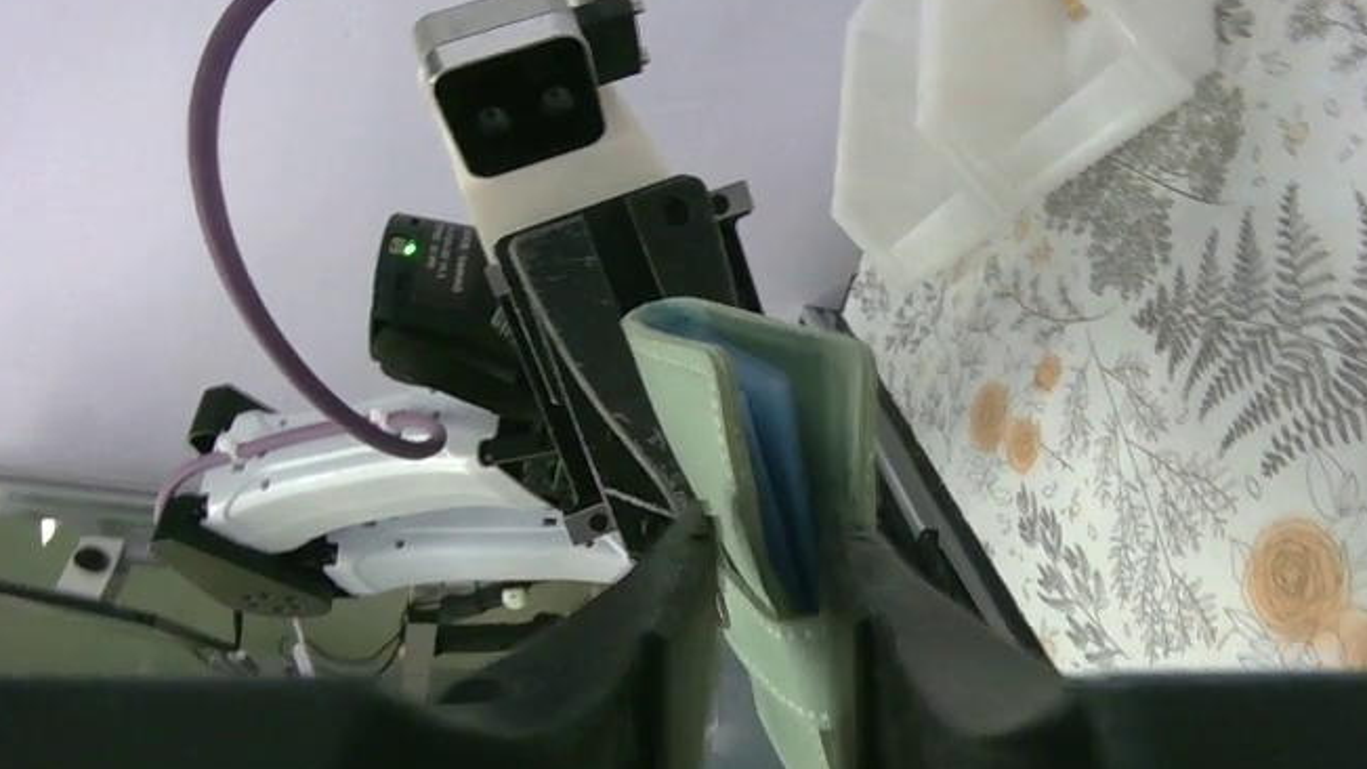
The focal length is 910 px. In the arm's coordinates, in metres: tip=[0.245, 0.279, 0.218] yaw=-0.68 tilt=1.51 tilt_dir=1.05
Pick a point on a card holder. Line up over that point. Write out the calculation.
Card holder: pixel (765, 633)
Going straight down, the gripper lands at: (772, 512)
Offset right in the picture: about -0.018 m
Offset up in the picture: about -0.014 m
Picture right, in the arm's axes = (cos(yaw), sin(yaw)) = (cos(-0.68), sin(-0.68)) = (0.778, -0.629)
Picture up, in the arm's axes = (-sin(yaw), cos(yaw)) = (0.629, 0.778)
Move = offset right * picture right + offset up * picture up = -0.018 * (0.778, -0.629) + (-0.014) * (0.629, 0.778) = (-0.023, 0.000) m
Target = tip + move = (0.245, 0.279) + (-0.023, 0.000) = (0.222, 0.279) m
Distance to move = sqrt((-0.023)^2 + 0.000^2) = 0.023 m
Lined up to begin with (within 0.02 m)? 0.023 >= 0.02, so no
